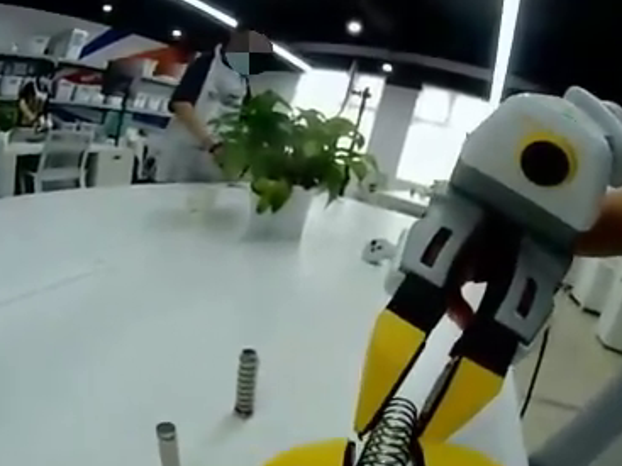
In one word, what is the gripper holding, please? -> Spring
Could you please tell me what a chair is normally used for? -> A chair is normally used for sitting on.
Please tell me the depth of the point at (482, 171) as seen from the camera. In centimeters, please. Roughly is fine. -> 15
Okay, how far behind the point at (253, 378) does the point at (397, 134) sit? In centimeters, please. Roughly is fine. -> 471
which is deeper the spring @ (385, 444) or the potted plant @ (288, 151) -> potted plant
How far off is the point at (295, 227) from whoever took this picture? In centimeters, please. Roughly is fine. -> 83
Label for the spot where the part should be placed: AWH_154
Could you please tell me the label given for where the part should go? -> AWH_154
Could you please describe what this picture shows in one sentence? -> A gripper with yellow fingertips works at a white table with metal pins and a leafy potted plant on it, while people can be seen in the room behind.
